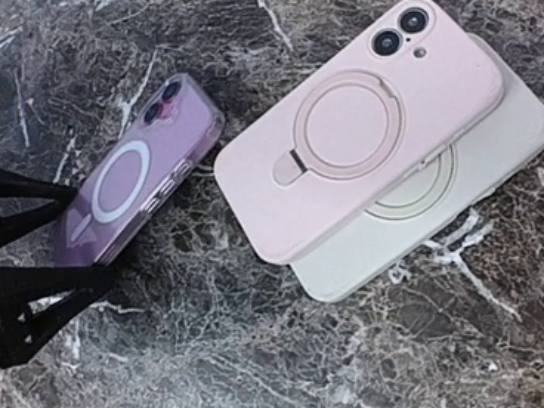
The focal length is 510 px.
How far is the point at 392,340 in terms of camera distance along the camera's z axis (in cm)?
24.2

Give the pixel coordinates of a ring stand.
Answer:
(359, 127)

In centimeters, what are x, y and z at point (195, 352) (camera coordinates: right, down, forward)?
(-4.5, 8.8, 28.9)

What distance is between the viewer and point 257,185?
0.26m

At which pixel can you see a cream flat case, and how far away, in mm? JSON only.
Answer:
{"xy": [470, 172], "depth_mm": 227}

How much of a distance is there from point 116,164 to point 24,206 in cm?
11.9

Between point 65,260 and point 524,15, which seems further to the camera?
point 65,260

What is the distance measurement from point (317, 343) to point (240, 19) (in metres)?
0.21

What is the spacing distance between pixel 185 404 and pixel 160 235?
10.5cm

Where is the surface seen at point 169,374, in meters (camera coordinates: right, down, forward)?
(-0.063, 0.104, 0.295)

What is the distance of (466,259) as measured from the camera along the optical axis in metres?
0.23

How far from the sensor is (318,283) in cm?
25.1

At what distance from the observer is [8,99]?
16.45 inches

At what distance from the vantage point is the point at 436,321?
0.23m

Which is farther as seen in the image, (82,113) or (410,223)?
(82,113)

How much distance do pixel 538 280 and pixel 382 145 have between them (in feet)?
0.33

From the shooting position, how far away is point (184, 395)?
288 mm

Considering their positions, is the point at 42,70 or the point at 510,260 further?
the point at 42,70

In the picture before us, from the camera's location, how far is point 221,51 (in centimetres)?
31.7
